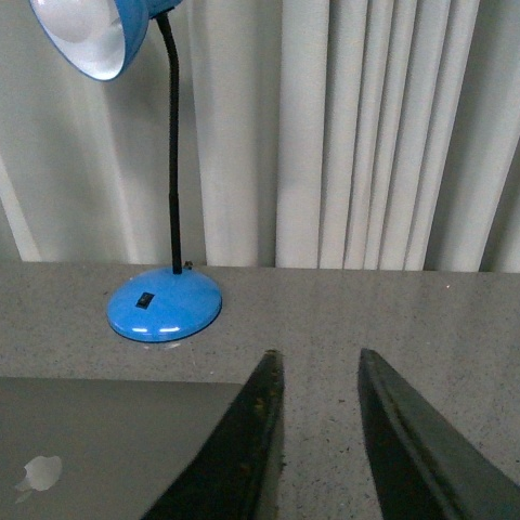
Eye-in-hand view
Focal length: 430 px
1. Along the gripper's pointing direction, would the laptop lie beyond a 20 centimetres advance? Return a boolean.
false
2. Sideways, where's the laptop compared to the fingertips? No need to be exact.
left by 22 centimetres
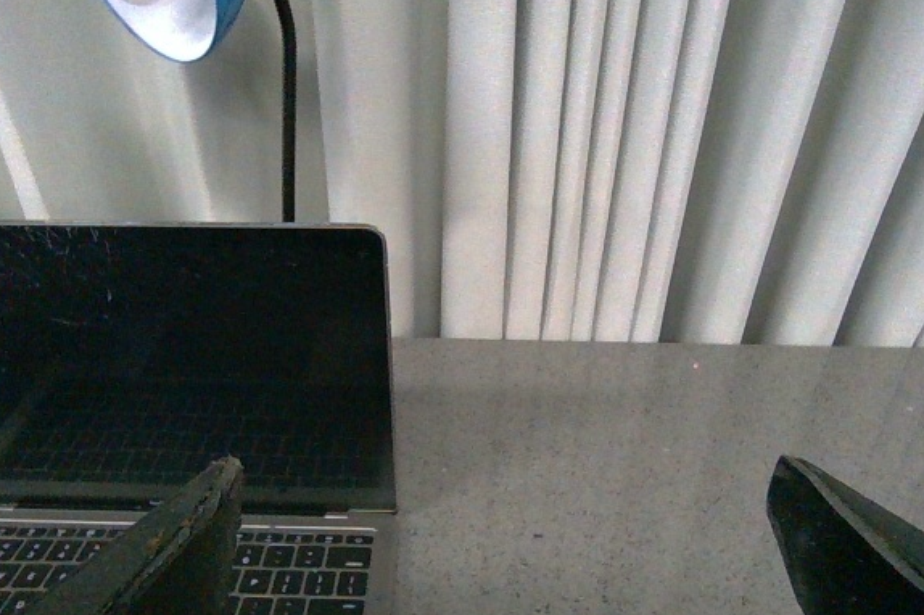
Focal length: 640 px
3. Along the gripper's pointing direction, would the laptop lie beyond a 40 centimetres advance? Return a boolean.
false
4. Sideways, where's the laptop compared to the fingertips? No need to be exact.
left by 23 centimetres
